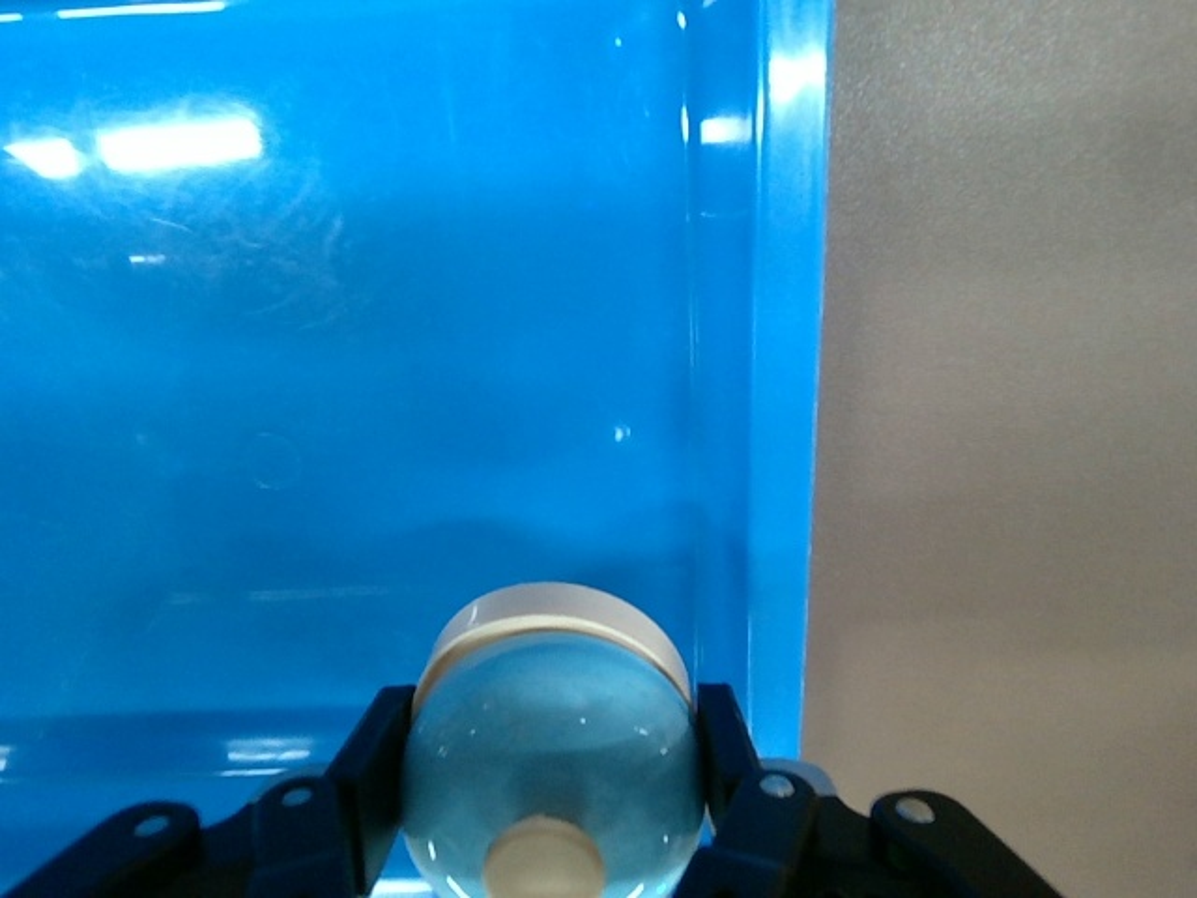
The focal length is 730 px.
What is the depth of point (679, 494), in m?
0.193
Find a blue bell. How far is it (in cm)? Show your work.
Location: (552, 739)
Edges: (406, 739), (698, 739)
Size in the image = 698 - 406 = 292 px
True size ≈ 5.4 cm
Distance from the camera = focal length · true size / size in the image = 730 · 5.4 / 292 = 13.5 cm
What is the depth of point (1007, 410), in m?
0.188
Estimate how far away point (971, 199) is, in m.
0.169
